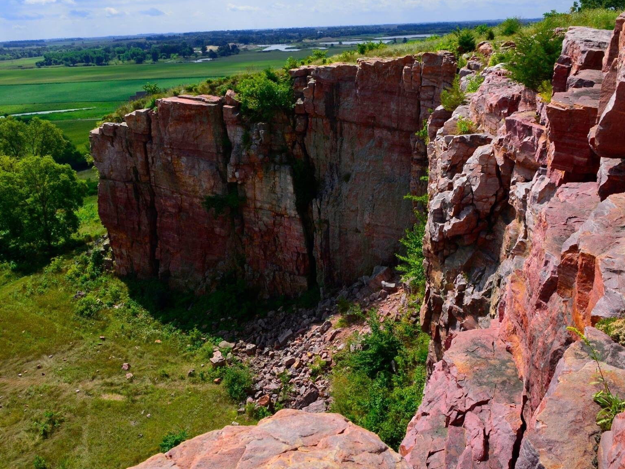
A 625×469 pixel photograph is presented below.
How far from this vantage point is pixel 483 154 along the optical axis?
13.6m

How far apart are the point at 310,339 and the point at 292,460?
1746 cm

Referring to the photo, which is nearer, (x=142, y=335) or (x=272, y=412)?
(x=272, y=412)

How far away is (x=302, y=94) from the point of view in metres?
26.4

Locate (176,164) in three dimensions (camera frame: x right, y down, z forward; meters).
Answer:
(-7.64, -3.97, 29.27)

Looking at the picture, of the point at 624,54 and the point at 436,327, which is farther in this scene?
the point at 436,327

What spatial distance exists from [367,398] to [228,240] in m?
14.3

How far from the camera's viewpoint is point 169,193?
1194 inches

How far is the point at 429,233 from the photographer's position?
1542 centimetres

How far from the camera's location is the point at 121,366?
2517 centimetres

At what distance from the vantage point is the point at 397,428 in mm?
16183

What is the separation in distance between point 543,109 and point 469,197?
2.89 m

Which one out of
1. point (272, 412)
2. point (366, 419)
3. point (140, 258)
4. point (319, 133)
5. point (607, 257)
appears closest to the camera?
point (607, 257)

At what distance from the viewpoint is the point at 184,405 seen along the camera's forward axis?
22295mm

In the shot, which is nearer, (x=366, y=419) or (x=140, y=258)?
(x=366, y=419)

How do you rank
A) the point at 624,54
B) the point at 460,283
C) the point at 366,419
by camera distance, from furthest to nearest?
the point at 366,419
the point at 460,283
the point at 624,54

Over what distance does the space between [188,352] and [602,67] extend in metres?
21.4

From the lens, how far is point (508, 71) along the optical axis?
54.5ft

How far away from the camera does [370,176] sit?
26065mm

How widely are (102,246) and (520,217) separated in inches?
1163

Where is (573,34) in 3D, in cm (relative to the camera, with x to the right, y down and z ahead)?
(653, -500, 1256)

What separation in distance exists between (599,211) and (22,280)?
3429 cm

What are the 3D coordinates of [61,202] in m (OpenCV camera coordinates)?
(-17.92, -2.28, 37.59)
